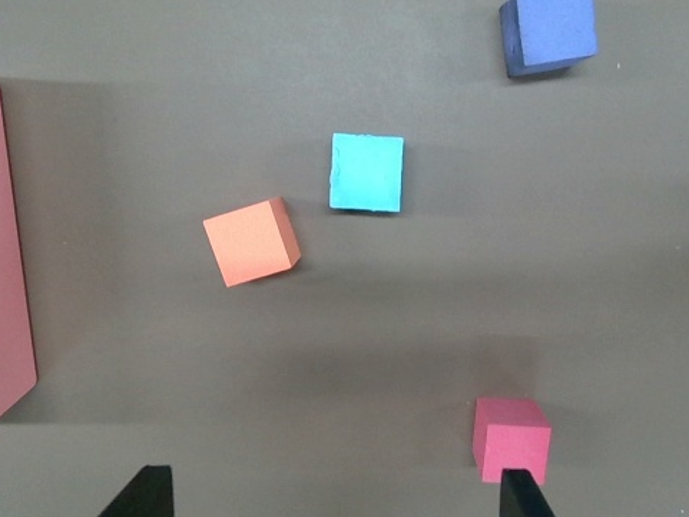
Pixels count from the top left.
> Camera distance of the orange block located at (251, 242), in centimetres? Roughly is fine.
47cm
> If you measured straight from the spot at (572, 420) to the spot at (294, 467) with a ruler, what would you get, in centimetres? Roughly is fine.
29cm
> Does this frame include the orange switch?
no
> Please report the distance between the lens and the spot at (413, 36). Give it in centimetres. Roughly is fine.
49cm
